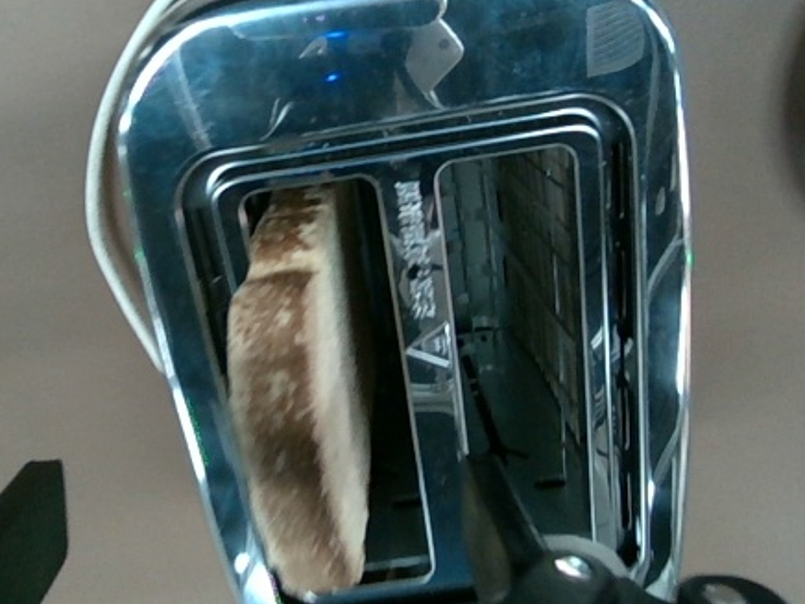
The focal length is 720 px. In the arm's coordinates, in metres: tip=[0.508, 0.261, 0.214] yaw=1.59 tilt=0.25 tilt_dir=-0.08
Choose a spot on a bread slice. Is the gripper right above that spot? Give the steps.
Bread slice: at (296, 368)
Where the gripper would land: (267, 475)
Offset right in the image ≈ 0.006 m
Offset up in the image ≈ 0.025 m
Image right, in the arm's axes = (cos(yaw), sin(yaw)) = (cos(1.59), sin(1.59)) = (-0.019, 1.000)
Image up, in the arm's axes = (-sin(yaw), cos(yaw)) = (-1.000, -0.019)
Move = offset right × image right + offset up × image up = 0.006 × (-0.019, 1.000) + 0.025 × (-1.000, -0.019) = (-0.025, 0.006) m
Goal = tip + move = (0.508, 0.261) + (-0.025, 0.006) = (0.483, 0.267) m
Length of the move = √((-0.025)² + 0.006²) = 0.026 m
Lined up (within 0.02 m)? 0.026 ≥ 0.02, so no
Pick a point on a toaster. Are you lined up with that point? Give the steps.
Toaster: at (480, 76)
Where the gripper would land: (267, 475)
Offset right in the image ≈ 0.053 m
Offset up in the image ≈ 0.084 m
Image right, in the arm's axes = (cos(yaw), sin(yaw)) = (cos(1.59), sin(1.59)) = (-0.019, 1.000)
Image up, in the arm's axes = (-sin(yaw), cos(yaw)) = (-1.000, -0.019)
Move = offset right × image right + offset up × image up = 0.053 × (-0.019, 1.000) + 0.084 × (-1.000, -0.019) = (-0.085, 0.051) m
Goal = tip + move = (0.508, 0.261) + (-0.085, 0.051) = (0.423, 0.312) m
Length of the move = √((-0.085)² + 0.051²) = 0.099 m
Lined up (within 0.02 m)? 0.099 ≥ 0.02, so no
